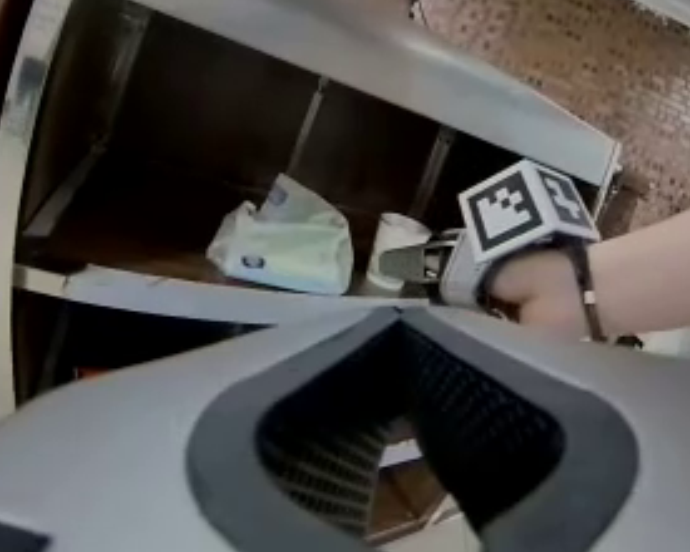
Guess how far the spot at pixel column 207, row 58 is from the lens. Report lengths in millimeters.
The depth is 553mm.

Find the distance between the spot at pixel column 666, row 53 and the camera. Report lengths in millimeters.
About 1703mm.

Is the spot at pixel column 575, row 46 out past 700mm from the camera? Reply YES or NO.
YES

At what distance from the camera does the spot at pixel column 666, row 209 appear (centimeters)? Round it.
It's 212cm away.

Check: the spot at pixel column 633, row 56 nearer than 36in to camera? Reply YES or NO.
NO

